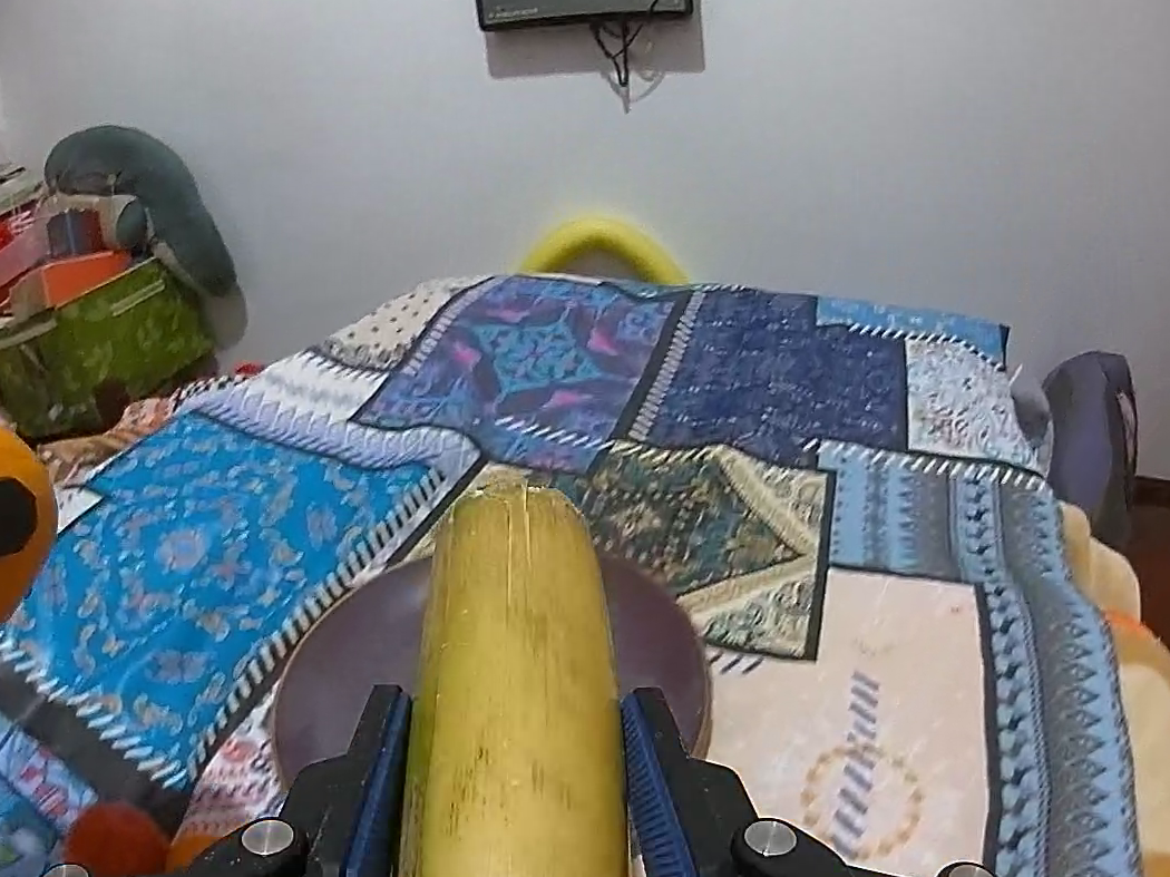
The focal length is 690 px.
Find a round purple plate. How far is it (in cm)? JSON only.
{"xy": [671, 662], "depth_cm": 29.1}
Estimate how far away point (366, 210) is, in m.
1.341
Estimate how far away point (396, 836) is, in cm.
9.1
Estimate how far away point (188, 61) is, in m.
1.179
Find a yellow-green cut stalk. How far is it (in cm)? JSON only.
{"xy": [515, 751], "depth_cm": 9.2}
